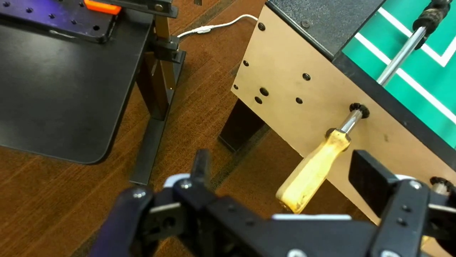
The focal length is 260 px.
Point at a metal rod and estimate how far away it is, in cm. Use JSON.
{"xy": [349, 123], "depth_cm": 35.8}
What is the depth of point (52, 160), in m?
1.100
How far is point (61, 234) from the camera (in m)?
1.042
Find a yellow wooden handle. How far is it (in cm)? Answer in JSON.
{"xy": [298, 188], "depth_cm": 31.2}
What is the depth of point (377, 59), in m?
0.504
